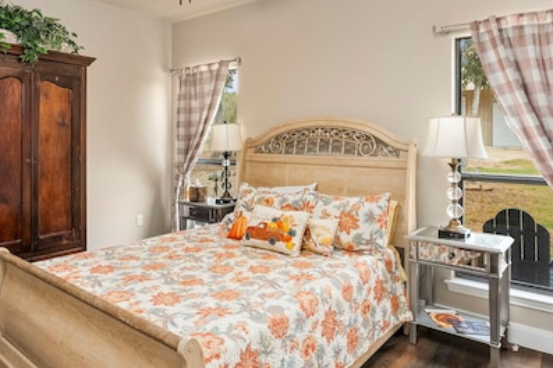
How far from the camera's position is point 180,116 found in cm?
493

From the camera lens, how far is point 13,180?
11.2 feet

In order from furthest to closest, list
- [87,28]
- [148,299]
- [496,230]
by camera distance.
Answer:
1. [87,28]
2. [496,230]
3. [148,299]

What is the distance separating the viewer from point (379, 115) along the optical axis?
11.9 feet

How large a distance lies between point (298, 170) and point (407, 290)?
1324 mm

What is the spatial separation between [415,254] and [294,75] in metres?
1.99

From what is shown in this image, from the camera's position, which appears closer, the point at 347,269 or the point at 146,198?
the point at 347,269

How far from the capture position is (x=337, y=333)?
2.40 metres

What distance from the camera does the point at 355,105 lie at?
3741mm

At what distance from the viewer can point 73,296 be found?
1946 mm

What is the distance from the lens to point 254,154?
4.24m

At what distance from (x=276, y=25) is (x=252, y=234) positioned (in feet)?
7.27

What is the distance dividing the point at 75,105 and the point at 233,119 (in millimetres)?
1610

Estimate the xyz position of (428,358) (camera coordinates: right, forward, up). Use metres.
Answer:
(0.96, 2.93, -1.10)

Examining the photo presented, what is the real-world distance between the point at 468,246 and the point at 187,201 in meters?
2.68

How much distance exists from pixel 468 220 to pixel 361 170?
33.9 inches

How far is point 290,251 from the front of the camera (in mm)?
2957

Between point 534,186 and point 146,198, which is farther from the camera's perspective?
point 146,198

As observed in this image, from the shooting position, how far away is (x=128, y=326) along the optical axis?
1677 millimetres

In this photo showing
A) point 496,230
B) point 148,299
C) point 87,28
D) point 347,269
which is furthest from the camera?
point 87,28

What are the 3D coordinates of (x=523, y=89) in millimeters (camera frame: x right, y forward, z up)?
(1614, 2927, 627)

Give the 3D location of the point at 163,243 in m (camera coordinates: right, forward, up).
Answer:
(-0.84, 3.21, -0.43)

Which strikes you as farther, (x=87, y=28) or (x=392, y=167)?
(x=87, y=28)
